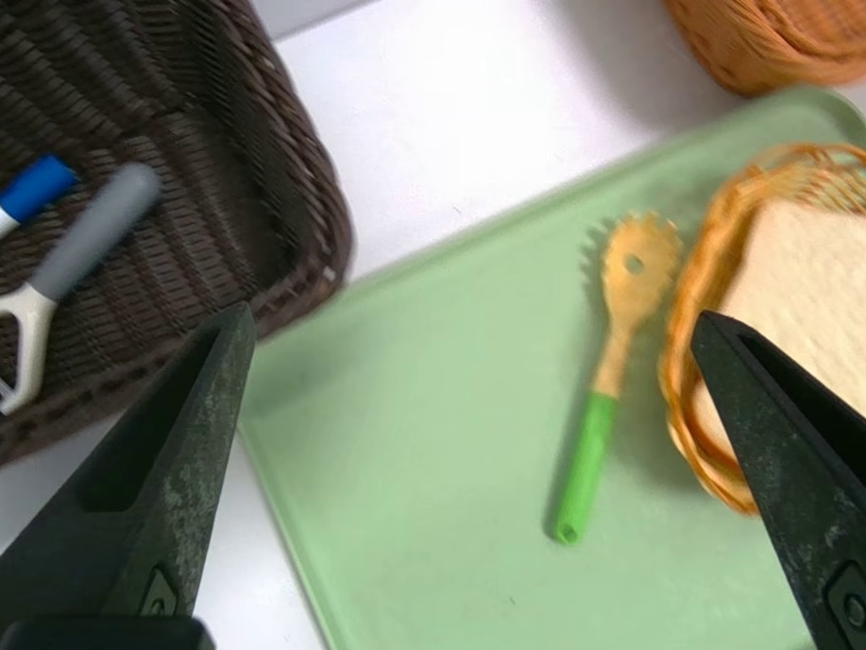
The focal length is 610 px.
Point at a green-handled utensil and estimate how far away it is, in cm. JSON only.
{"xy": [645, 244], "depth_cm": 32.8}
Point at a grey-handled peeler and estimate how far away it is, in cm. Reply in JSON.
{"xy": [128, 195], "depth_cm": 32.1}
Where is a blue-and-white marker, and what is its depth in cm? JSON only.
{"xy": [44, 180], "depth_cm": 32.9}
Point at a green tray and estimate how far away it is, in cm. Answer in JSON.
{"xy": [414, 398], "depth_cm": 32.5}
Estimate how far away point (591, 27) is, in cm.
36.7
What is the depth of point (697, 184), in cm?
34.3
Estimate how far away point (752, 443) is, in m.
0.101
